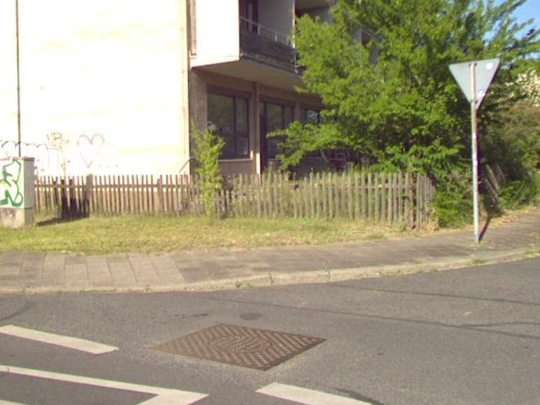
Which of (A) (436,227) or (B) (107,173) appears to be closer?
(A) (436,227)

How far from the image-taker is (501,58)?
12348 mm

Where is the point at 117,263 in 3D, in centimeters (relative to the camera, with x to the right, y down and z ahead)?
(-218, 85, 985)

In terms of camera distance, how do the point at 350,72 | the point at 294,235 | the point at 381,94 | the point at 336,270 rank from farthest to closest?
the point at 381,94, the point at 350,72, the point at 294,235, the point at 336,270

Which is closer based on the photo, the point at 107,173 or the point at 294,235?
the point at 294,235

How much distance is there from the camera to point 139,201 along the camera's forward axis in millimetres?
17224

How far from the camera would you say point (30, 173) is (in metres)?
13.0

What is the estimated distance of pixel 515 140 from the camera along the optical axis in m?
20.3

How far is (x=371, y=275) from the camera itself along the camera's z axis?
9468 millimetres

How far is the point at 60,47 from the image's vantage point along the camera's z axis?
17806 millimetres

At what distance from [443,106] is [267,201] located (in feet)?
11.4

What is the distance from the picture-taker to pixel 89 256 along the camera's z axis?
33.5ft

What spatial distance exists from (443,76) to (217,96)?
291 inches

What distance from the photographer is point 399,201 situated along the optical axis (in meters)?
12.7

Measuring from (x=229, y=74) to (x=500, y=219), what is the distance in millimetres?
7424

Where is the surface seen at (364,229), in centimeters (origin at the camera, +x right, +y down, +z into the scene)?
(158, 43, 1256)

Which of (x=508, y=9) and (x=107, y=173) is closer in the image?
(x=508, y=9)

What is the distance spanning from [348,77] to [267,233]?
12.2ft

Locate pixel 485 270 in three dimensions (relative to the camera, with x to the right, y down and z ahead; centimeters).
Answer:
(271, 82, 963)

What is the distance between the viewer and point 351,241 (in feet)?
37.9

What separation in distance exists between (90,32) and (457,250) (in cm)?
1087

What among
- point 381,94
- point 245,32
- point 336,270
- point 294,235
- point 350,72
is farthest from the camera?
point 245,32

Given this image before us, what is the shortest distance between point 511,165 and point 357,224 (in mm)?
6572
